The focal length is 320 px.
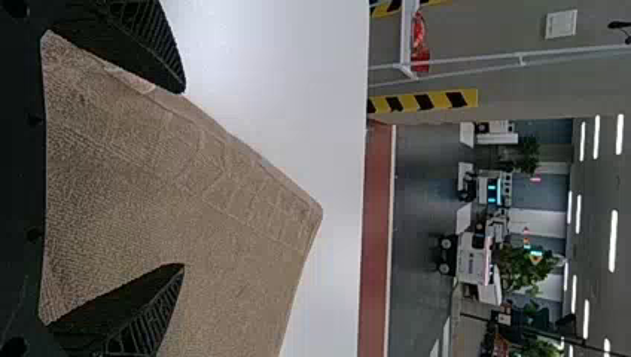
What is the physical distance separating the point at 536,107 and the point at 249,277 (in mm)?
2170

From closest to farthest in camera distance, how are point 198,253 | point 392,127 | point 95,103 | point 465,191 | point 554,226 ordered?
point 95,103 < point 198,253 < point 392,127 < point 465,191 < point 554,226

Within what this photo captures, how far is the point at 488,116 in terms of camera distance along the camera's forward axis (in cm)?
224.3

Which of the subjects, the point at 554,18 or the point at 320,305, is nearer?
the point at 320,305

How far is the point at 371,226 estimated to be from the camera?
106.45 inches

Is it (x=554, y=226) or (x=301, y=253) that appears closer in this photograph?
(x=301, y=253)

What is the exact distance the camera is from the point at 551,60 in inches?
59.86

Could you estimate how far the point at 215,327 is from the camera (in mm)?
285

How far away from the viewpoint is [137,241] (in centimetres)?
22.5

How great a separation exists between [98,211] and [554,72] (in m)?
2.02

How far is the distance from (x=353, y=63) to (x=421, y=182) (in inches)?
144.38

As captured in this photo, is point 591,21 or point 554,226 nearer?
point 591,21

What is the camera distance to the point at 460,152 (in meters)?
6.22

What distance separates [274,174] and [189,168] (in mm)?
103

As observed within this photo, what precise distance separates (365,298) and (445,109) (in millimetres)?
1643

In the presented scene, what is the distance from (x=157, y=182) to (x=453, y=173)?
19.472 ft

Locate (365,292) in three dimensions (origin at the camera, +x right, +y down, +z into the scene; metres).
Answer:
(0.413, 0.959, 2.677)

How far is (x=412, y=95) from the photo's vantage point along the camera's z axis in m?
2.01

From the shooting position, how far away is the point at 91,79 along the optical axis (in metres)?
0.20

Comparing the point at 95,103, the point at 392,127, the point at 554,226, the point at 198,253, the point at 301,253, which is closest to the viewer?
the point at 95,103

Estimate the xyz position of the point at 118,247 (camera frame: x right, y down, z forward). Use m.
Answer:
(-0.132, 0.047, 0.214)

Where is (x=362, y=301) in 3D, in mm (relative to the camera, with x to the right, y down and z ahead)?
(385, 1023, 2648)

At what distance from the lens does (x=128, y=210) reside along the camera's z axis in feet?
0.72
